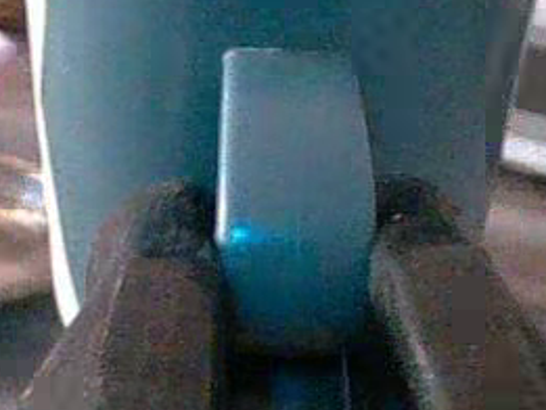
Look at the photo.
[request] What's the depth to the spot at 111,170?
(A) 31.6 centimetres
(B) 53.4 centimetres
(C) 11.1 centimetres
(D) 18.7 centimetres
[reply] (C)
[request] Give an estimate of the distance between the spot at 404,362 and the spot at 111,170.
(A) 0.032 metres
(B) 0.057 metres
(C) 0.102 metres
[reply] (B)
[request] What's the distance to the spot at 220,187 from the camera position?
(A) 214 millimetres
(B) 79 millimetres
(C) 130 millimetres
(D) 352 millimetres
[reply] (B)
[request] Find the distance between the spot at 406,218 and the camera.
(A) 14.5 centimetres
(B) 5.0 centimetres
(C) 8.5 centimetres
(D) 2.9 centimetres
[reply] (C)
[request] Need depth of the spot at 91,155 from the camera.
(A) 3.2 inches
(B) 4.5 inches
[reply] (B)
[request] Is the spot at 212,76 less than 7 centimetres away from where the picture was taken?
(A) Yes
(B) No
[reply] (B)
